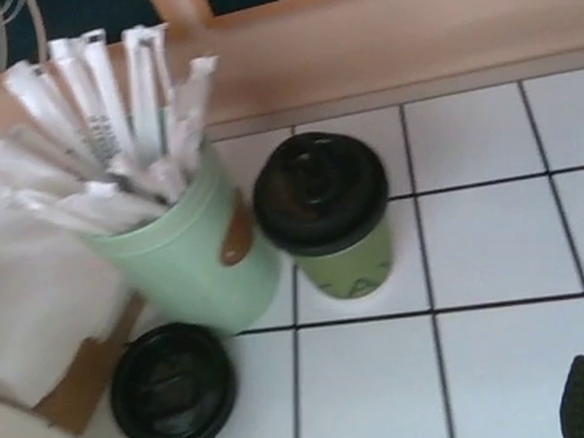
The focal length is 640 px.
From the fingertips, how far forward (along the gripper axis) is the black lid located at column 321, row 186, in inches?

11

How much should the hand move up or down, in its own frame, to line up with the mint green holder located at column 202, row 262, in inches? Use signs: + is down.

7

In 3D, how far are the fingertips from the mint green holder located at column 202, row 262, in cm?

32

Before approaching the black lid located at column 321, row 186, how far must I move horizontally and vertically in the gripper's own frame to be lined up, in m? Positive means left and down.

-0.05, 0.12

